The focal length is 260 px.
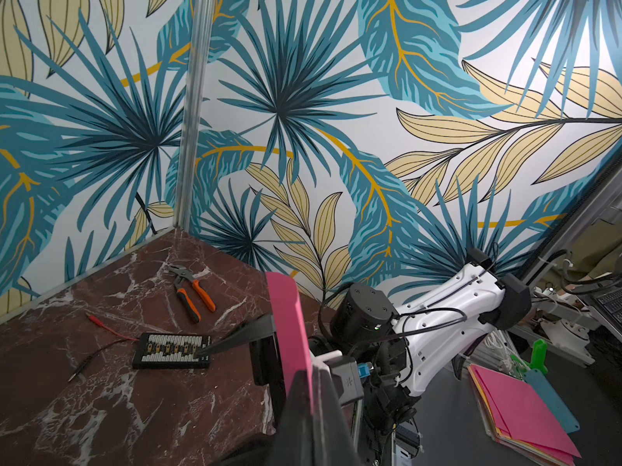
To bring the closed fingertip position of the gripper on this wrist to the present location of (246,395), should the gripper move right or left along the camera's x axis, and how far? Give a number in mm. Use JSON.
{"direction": "left", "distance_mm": 137}

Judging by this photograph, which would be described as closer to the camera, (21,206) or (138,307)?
(21,206)

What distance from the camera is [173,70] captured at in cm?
68.4

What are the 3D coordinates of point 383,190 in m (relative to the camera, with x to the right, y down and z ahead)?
(0.198, -0.109, 0.721)

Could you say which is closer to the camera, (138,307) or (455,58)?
(455,58)

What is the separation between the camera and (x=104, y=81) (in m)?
0.537

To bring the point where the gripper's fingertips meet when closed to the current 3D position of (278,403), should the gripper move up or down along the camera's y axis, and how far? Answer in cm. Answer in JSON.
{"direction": "down", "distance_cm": 13.1}

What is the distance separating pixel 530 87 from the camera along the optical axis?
21.92 inches

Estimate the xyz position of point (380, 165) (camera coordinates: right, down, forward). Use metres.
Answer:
(0.185, -0.169, 0.698)

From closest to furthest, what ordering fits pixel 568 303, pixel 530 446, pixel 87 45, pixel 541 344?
pixel 87 45, pixel 530 446, pixel 568 303, pixel 541 344

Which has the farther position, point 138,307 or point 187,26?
point 187,26

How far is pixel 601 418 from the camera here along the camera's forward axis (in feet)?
2.887

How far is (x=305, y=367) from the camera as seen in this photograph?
0.297ft

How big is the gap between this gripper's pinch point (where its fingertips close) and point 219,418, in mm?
524

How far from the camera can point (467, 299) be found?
39.9 centimetres

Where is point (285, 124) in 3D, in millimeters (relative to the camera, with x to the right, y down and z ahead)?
(-70, -283, 728)

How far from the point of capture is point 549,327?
1153 mm

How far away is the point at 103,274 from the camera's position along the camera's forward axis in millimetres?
658

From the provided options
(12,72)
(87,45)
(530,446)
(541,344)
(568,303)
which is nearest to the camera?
(12,72)

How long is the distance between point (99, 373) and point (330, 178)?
2.145ft

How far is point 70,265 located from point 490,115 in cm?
103.7

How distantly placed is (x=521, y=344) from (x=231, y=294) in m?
1.207

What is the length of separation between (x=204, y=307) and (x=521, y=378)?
3.326 feet

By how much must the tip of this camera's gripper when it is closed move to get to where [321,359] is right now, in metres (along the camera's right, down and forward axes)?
(0.009, 0.055, 0.138)

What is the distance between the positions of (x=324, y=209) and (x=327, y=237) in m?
0.089

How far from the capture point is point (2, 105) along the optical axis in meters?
0.410

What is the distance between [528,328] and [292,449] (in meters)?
1.501
